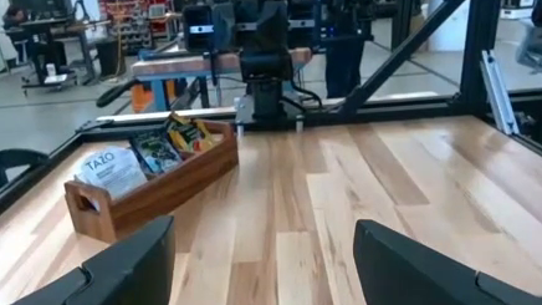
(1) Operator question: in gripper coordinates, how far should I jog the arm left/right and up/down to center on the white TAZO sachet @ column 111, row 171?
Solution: Left 0.154 m; down 0.103 m.
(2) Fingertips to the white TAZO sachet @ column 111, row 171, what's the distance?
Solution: About 0.380 m.
